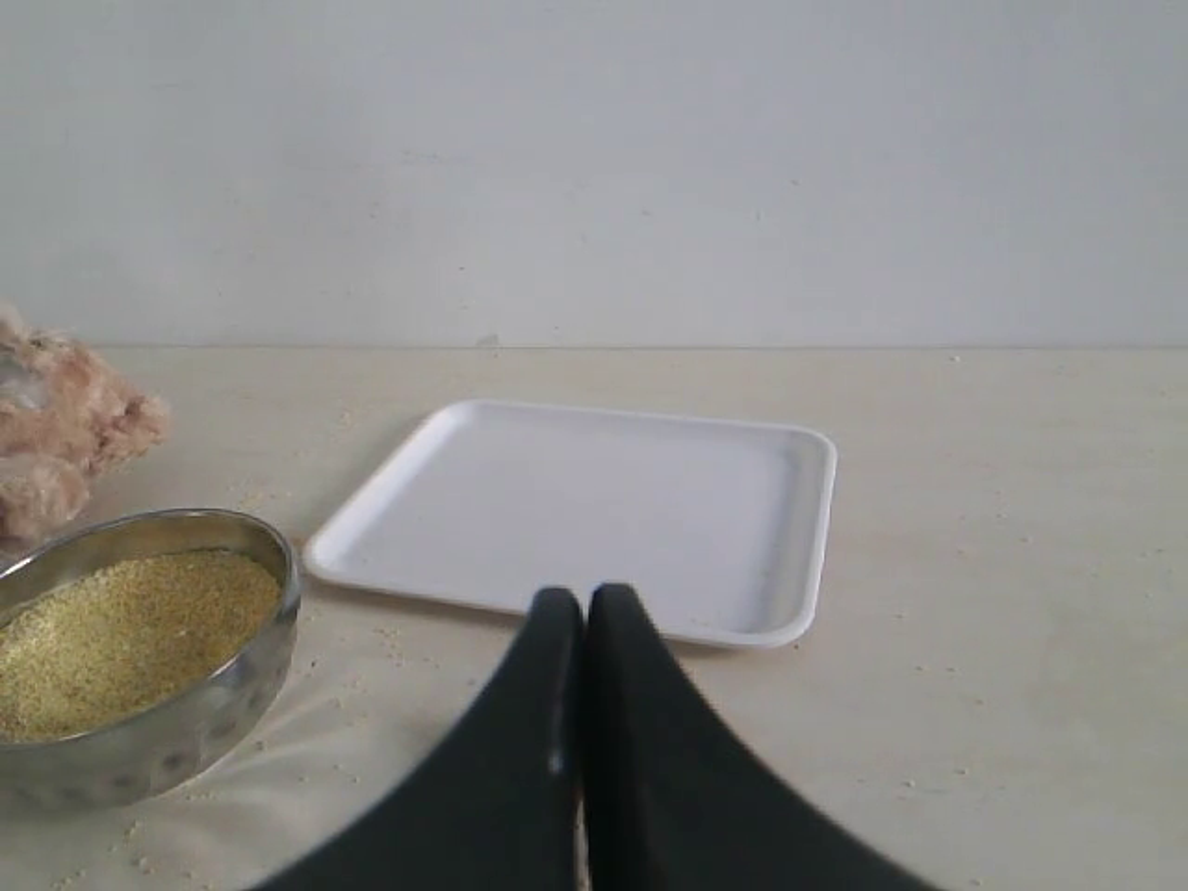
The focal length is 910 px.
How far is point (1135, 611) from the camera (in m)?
0.412
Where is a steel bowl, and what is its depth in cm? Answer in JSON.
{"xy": [125, 761], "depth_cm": 31.5}
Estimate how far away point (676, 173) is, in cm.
63.3
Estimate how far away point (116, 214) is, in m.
0.727
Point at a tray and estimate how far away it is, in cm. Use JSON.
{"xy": [509, 500], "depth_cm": 52.5}
